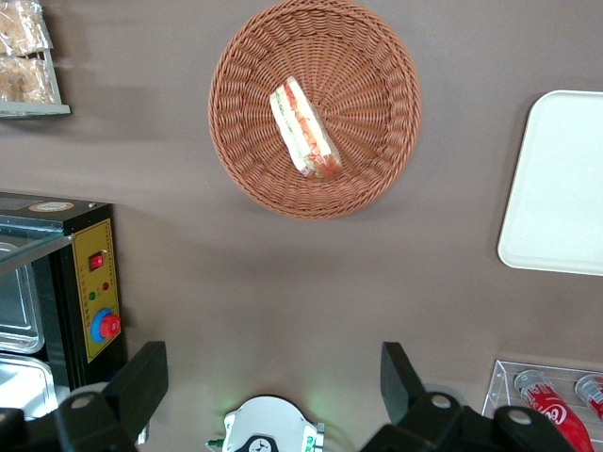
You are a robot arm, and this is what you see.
The TCP must translate sideways to align with the round reddish-brown wicker basket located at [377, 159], by 4.9 inches right.
Moving straight along its axis, the tool tip reaches the level of the sandwich after 13.0 inches.
The end effector points straight at the sandwich after shifting 0.6 inches right and 5.1 inches up.
From the look of it, the round reddish-brown wicker basket is 21.5 inches from the camera.
